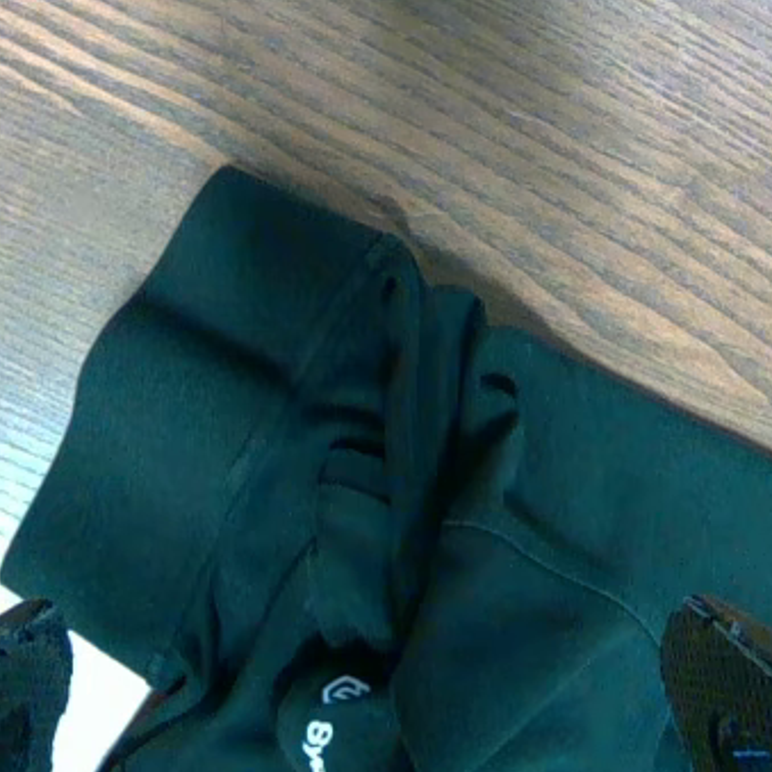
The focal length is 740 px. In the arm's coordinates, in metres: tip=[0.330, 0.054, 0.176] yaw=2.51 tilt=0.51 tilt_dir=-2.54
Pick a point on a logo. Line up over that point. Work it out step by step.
Logo: pixel (347, 686)
Going straight down, the gripper lands at: (280, 480)
Error right in the image ≈ 0.023 m
Error up in the image ≈ -0.072 m
Image right, in the arm's axes = (cos(yaw), sin(yaw)) = (cos(2.51), sin(2.51)) = (-0.807, 0.590)
Image up, in the arm's axes = (-sin(yaw), cos(yaw)) = (-0.590, -0.807)
Move = error right × image right + error up × image up = 0.023 × (-0.807, 0.590) + (-0.072) × (-0.590, -0.807) = (0.024, 0.072) m
Goal = tip + move = (0.330, 0.054) + (0.024, 0.072) = (0.354, 0.126) m
Length of the move = √(0.024² + 0.072²) = 0.076 m
Lined up before the move (within 0.02 m)? 0.076 ≥ 0.02, so no
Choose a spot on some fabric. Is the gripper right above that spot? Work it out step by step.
Fabric: pixel (367, 497)
Going straight down, the gripper lands at: (280, 480)
Error right in the image ≈ 0.029 m
Error up in the image ≈ -0.005 m
Image right, in the arm's axes = (cos(yaw), sin(yaw)) = (cos(2.51), sin(2.51)) = (-0.807, 0.590)
Image up, in the arm's axes = (-sin(yaw), cos(yaw)) = (-0.590, -0.807)
Move = error right × image right + error up × image up = 0.029 × (-0.807, 0.590) + (-0.005) × (-0.590, -0.807) = (-0.020, 0.021) m
Goal = tip + move = (0.330, 0.054) + (-0.020, 0.021) = (0.310, 0.075) m
Length of the move = √((-0.020)² + 0.021²) = 0.029 m
Lined up (within 0.02 m)? 0.029 ≥ 0.02, so no
